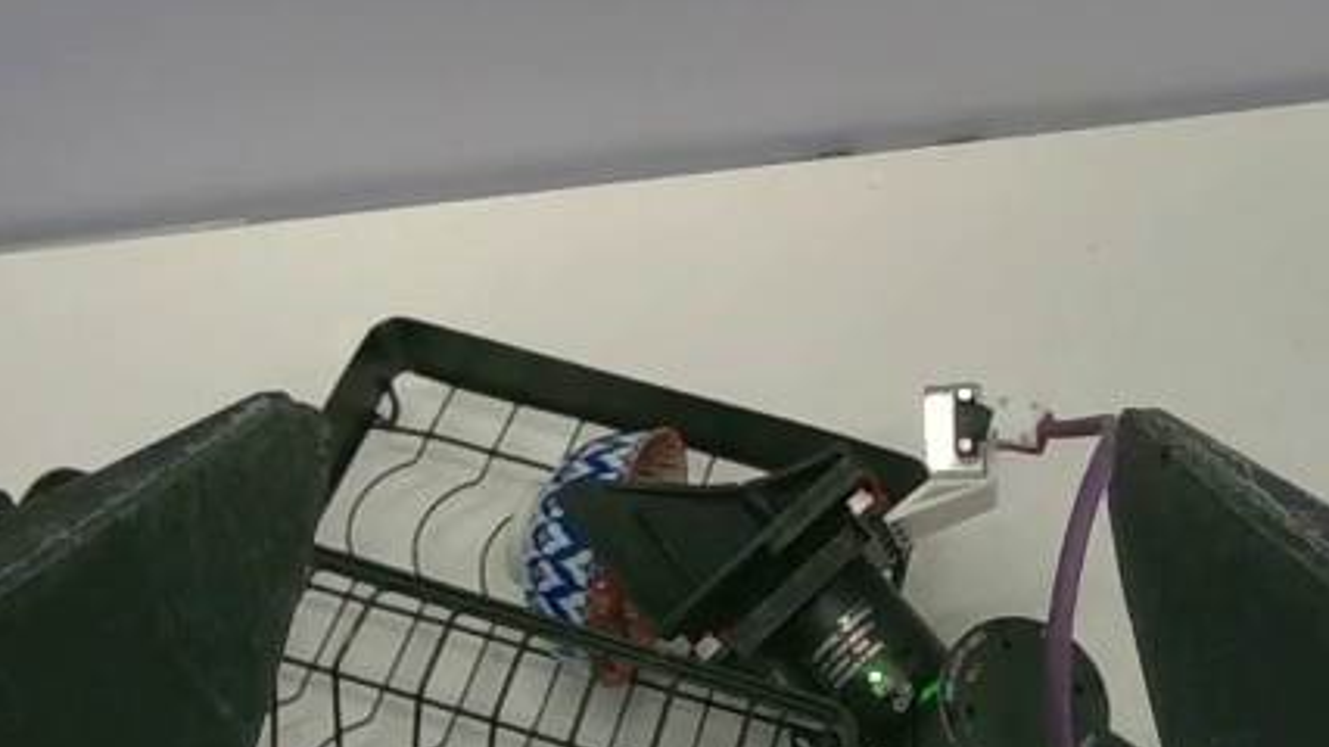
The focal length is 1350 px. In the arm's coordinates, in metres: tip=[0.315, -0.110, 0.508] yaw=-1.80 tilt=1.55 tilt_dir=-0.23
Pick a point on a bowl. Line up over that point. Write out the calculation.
Bowl: pixel (558, 546)
Going straight down, the gripper lands: below the picture
Offset right in the picture ≈ -0.052 m
Offset up in the picture ≈ 0.184 m
Picture right, in the arm's axes = (cos(yaw), sin(yaw)) = (cos(-1.80), sin(-1.80)) = (-0.227, -0.974)
Picture up, in the arm's axes = (-sin(yaw), cos(yaw)) = (0.974, -0.227)
Move = offset right × picture right + offset up × picture up = -0.052 × (-0.227, -0.974) + 0.184 × (0.974, -0.227) = (0.191, 0.009) m
Target = tip + move = (0.315, -0.110) + (0.191, 0.009) = (0.506, -0.101) m
Length of the move = √(0.191² + 0.009²) = 0.191 m
Lined up to begin with (within 0.02 m)? 0.191 ≥ 0.02, so no
